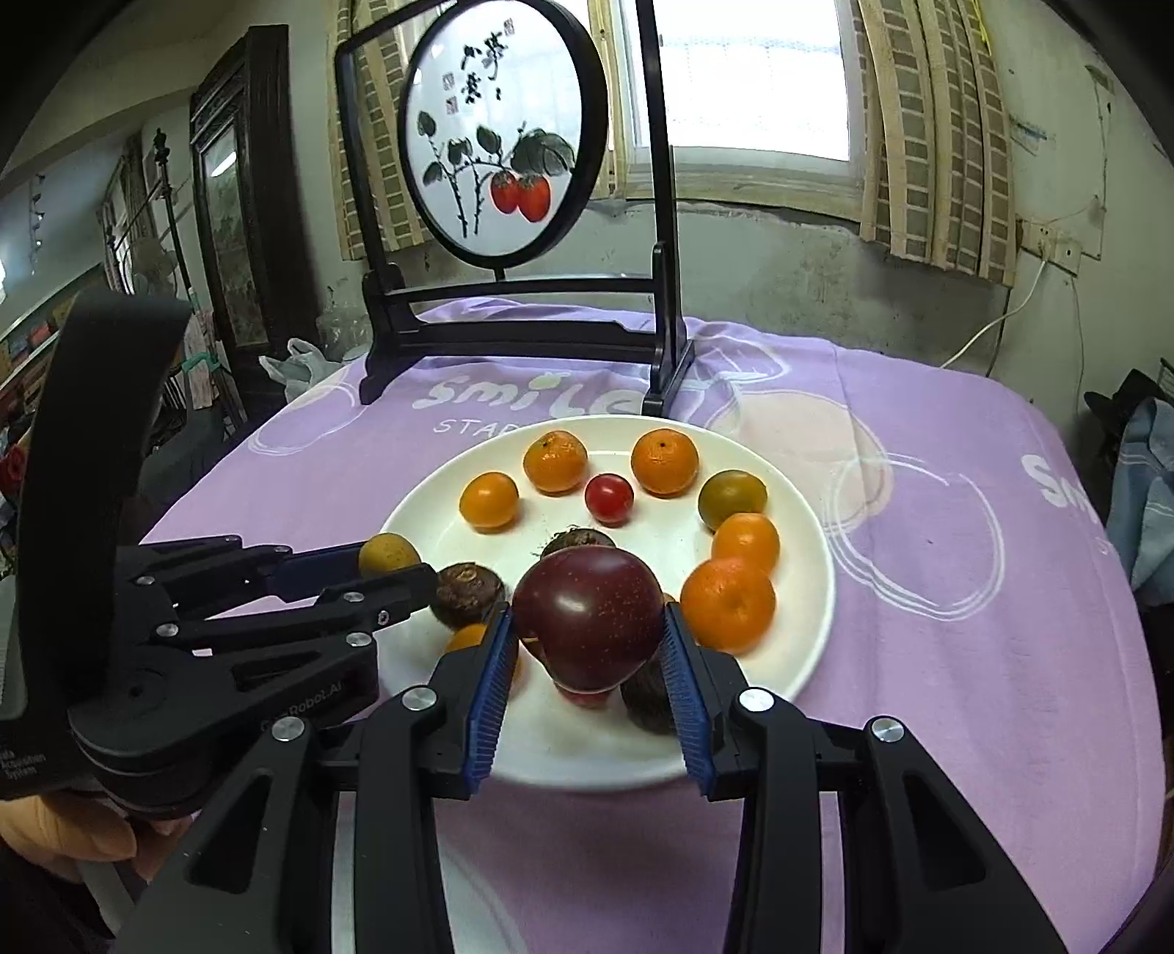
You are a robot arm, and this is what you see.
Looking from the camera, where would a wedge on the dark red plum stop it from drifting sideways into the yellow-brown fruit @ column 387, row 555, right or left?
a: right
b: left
b

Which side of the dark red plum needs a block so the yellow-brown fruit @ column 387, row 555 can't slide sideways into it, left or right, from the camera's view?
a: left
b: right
a

